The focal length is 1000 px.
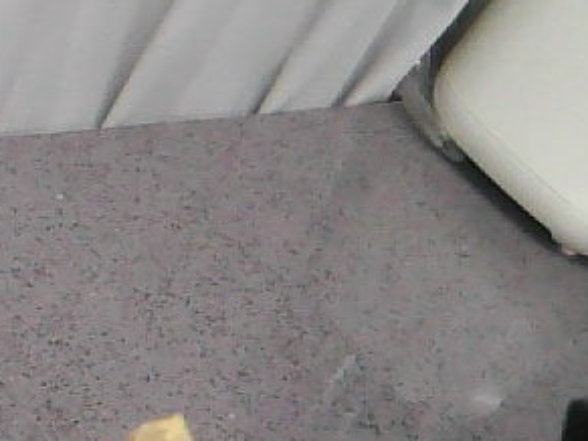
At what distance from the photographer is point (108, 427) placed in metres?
0.403

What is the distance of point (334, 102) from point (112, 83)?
0.205 m

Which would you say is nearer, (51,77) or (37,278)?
(37,278)

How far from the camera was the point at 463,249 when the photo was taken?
25.70 inches

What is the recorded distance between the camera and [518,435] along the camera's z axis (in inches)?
21.26

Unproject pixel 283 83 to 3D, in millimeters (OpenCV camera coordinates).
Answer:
(-6, -89, 651)

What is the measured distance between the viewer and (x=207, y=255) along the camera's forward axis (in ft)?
1.701

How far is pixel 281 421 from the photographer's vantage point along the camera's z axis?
458 mm

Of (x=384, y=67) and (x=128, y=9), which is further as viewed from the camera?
(x=384, y=67)

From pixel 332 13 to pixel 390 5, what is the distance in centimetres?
4.8

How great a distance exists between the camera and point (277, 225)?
0.570 m

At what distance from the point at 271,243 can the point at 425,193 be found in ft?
0.542

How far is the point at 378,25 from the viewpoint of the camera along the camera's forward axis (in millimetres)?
664

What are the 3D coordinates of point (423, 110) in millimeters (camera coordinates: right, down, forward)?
(93, -80, 732)

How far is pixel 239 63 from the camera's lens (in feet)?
2.011

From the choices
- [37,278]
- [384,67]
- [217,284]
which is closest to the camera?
[37,278]

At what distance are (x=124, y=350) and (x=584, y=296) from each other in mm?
366

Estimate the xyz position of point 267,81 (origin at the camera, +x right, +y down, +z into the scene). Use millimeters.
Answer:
(-16, -90, 644)

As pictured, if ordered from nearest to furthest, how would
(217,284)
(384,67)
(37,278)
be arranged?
(37,278) → (217,284) → (384,67)

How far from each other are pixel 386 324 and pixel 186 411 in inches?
6.23

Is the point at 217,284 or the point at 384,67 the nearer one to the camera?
the point at 217,284

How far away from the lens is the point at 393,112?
742 mm

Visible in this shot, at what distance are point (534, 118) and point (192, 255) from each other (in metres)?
0.278
